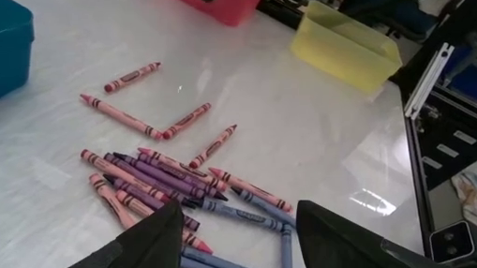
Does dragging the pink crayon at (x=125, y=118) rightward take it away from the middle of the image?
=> No
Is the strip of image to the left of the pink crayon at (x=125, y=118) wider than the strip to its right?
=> No
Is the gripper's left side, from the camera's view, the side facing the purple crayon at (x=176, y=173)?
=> Yes
